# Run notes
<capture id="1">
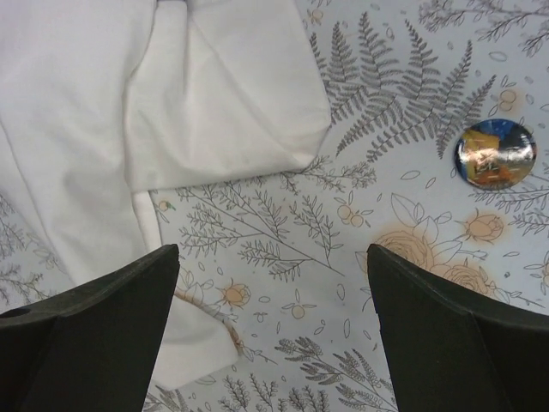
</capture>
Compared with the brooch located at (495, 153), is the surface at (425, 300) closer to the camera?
yep

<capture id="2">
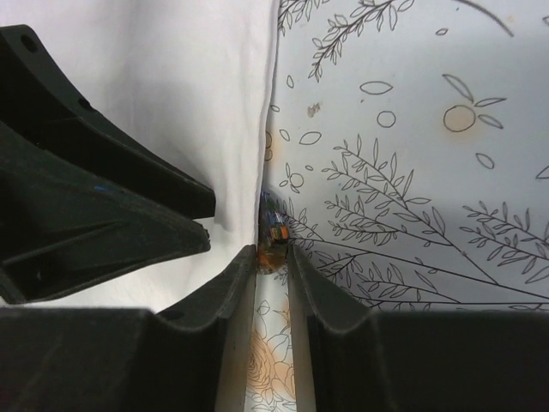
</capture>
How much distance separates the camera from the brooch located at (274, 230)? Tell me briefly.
Depth: 14.9 cm.

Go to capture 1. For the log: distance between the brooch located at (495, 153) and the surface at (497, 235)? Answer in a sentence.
The distance is about 5.1 cm.

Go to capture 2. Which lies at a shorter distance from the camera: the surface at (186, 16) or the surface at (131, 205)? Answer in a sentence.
That's the surface at (131, 205).

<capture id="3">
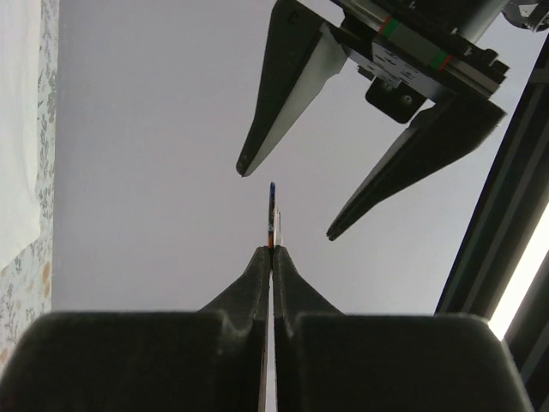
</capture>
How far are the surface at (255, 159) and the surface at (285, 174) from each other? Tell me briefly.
54.8 cm

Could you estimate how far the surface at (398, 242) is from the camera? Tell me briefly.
Somewhere near 82.6 cm.

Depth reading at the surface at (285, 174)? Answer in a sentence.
The camera is 70.9 cm from the surface at (285, 174).

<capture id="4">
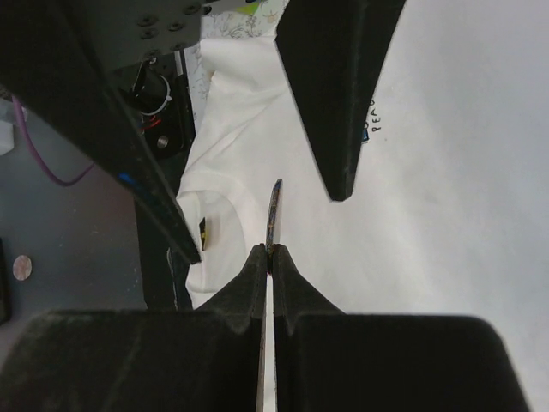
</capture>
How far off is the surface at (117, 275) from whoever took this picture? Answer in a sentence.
The depth is 51.2 cm.

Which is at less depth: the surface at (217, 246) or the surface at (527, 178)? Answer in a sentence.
The surface at (527, 178) is closer.

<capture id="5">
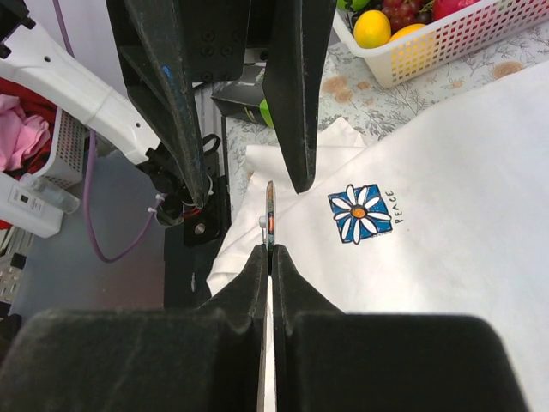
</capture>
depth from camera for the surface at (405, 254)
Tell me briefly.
Maybe 40.9 cm.

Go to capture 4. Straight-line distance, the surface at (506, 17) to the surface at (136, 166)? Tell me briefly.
About 43.0 cm.

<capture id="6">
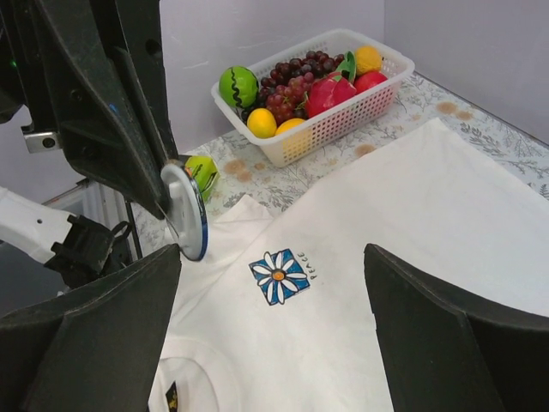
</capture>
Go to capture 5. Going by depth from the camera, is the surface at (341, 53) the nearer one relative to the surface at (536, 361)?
nope

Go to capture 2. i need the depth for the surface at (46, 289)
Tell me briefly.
14.2 cm.

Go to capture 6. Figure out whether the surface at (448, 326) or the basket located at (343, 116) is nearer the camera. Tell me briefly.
The surface at (448, 326), by the look of it.

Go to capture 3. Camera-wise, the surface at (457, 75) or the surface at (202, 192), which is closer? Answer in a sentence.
It's the surface at (457, 75).

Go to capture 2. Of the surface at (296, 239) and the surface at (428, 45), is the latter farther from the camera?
nope

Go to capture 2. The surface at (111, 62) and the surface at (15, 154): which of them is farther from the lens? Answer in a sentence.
The surface at (111, 62), it's more distant.

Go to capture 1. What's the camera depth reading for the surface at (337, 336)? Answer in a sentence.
The camera is 22.9 cm from the surface at (337, 336).

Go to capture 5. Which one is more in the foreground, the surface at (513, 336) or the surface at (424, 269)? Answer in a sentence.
The surface at (513, 336) is the nearer one.

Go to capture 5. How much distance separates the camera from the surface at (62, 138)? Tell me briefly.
Roughly 74.9 cm.

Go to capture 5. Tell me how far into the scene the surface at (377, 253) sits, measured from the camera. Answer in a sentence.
The surface at (377, 253) sits about 42.3 cm away.

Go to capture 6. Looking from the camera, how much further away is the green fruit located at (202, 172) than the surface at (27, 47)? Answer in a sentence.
Depth difference is 47.6 cm.

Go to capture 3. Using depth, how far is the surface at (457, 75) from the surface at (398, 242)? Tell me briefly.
Straight line: 74.5 cm.

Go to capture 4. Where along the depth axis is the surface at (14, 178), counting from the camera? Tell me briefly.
Roughly 65.6 cm from the viewpoint.

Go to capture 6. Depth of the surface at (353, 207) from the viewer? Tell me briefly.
About 56.5 cm from the camera.

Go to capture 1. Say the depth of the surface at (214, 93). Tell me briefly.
Roughly 25.8 cm.

